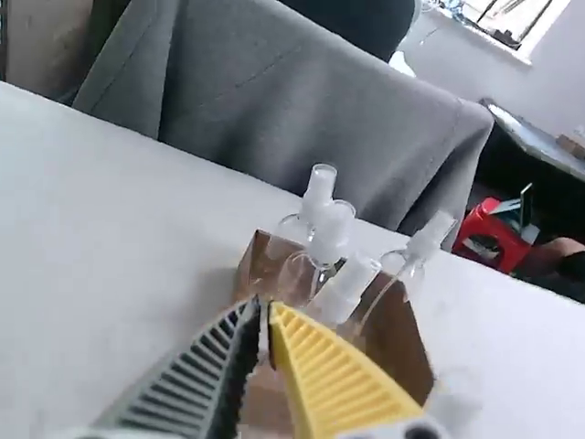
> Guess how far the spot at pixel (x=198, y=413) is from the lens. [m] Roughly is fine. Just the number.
0.08
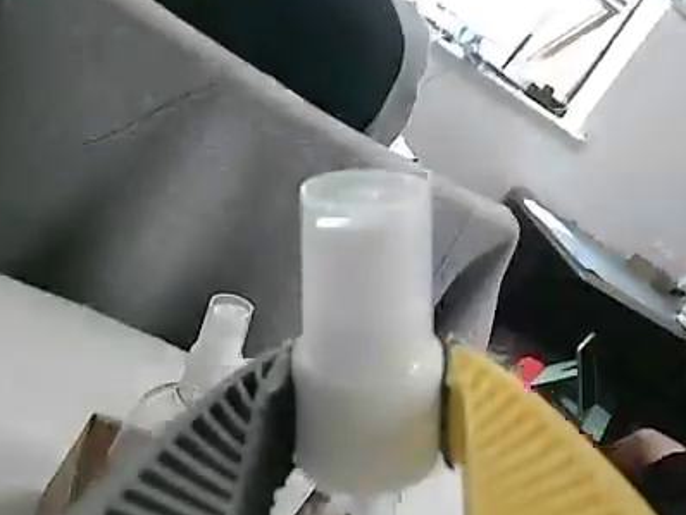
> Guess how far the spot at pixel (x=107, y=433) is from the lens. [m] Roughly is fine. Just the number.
0.38
